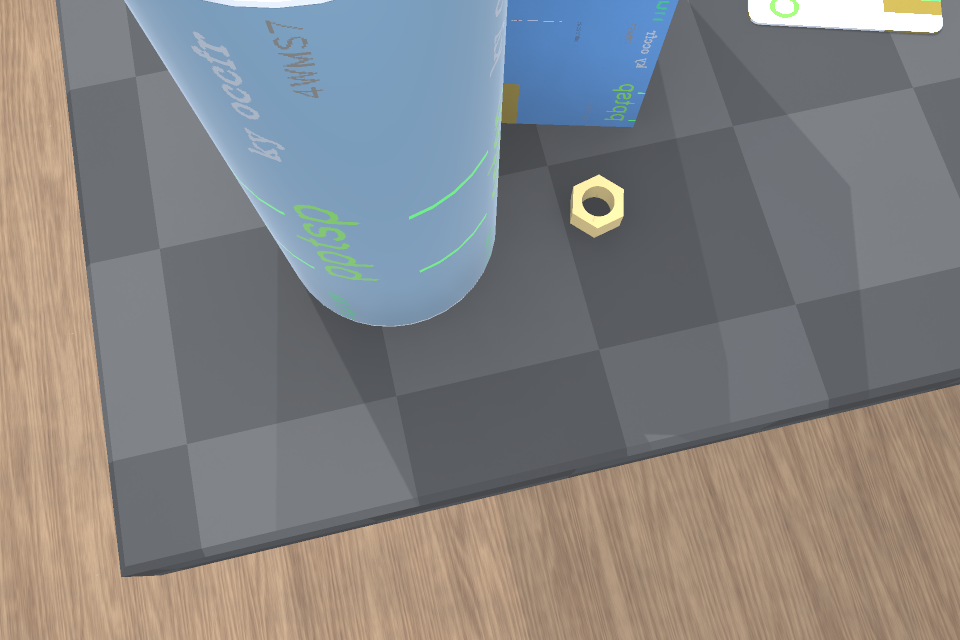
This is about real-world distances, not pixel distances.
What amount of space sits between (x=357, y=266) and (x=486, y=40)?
62mm

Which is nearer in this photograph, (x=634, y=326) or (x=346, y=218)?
(x=346, y=218)

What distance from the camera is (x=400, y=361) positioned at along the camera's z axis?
211 millimetres

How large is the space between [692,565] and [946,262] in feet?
3.108

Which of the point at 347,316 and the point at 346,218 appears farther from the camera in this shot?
the point at 347,316

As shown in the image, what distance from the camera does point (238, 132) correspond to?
0.120 m

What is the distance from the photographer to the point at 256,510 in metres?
0.201

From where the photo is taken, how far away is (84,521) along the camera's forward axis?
1.106 meters

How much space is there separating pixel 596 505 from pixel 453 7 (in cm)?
106.1

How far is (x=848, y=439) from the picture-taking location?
1.137m

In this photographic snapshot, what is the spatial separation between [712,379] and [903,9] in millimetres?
122

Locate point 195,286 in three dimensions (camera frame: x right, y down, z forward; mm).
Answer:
(-72, -9, 216)

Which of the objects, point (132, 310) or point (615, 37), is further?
point (132, 310)

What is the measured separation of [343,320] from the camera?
213mm

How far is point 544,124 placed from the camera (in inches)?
9.00

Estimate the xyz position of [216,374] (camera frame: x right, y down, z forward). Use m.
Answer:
(-0.065, 0.013, 0.210)

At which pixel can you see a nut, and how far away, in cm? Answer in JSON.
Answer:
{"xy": [599, 191], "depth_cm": 21.9}

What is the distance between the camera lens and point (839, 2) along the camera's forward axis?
0.782 feet
